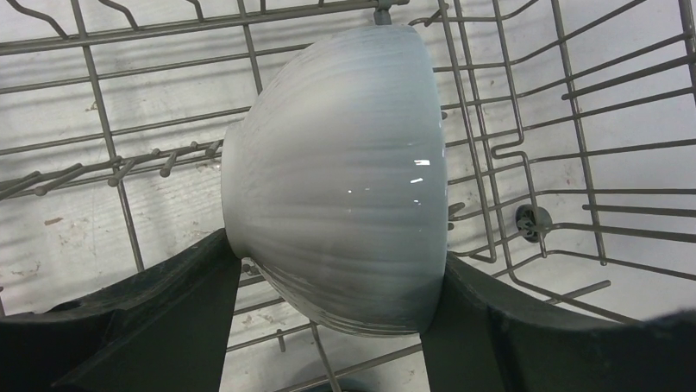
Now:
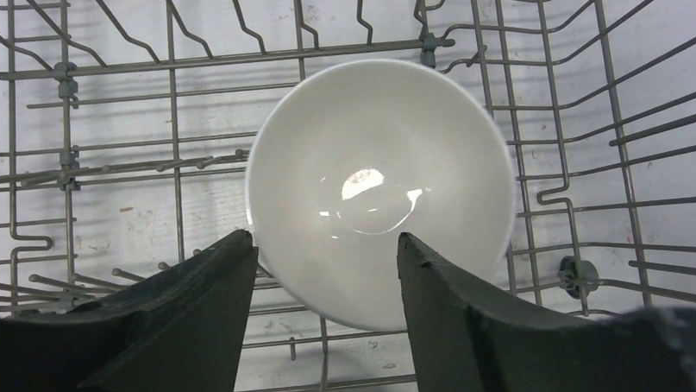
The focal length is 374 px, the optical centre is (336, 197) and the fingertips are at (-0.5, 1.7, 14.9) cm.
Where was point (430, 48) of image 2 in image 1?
[385, 7]
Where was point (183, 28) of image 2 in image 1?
out of view
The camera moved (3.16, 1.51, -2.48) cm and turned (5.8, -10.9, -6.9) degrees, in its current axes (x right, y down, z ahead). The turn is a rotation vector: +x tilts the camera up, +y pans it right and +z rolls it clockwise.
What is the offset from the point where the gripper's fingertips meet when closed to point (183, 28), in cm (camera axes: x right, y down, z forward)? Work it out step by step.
Match in image 1: out of view, so can't triangulate
Estimated depth ≈ 30.9 cm
Right of the camera ≈ -12.8 cm
Down from the camera ≈ -14.2 cm
Offset = (right, down, depth) - fingertips = (-12.8, -14.2, 30.9) - (-0.5, 1.7, 14.9) = (-12.3, -15.9, 16.0) cm
Between the fingers? no
